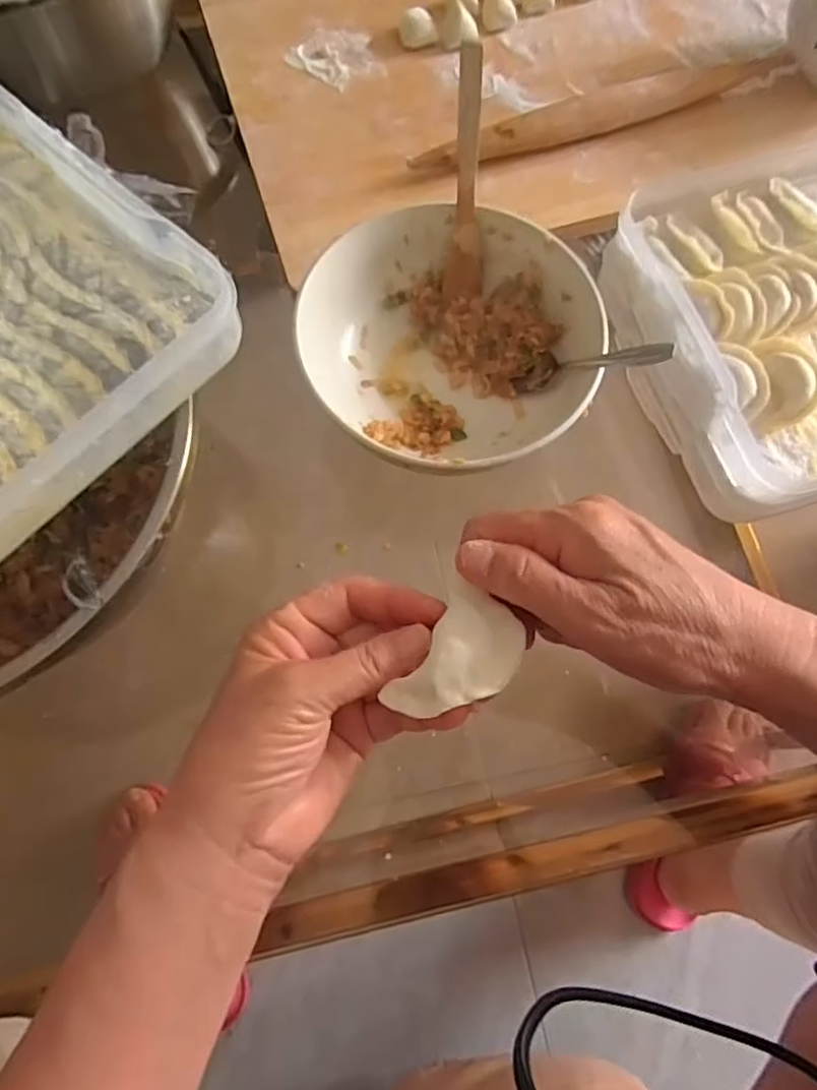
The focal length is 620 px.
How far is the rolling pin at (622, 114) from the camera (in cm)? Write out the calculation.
Endpoints: (406, 165), (792, 58)
True size ≈ 30.2 cm
Apparent size = √((792 − 406)² + (165 − 58)²) = 401 px
Depth = focal length × true size / apparent size = 620 × 30.2 / 401 = 46.7 cm
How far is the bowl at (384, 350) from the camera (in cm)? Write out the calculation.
Endpoints: (294, 338), (609, 338)
True size ≈ 19.9 cm
Apparent size = 609 − 294 = 315 px
Depth = focal length × true size / apparent size = 620 × 19.9 / 315 = 39.2 cm
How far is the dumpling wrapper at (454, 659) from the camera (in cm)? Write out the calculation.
Endpoints: (498, 601), (416, 719)
True size ≈ 5.5 cm
Apparent size = √((498 − 416)² + (719 − 601)²) = 144 px
Depth = focal length × true size / apparent size = 620 × 5.5 / 144 = 23.7 cm
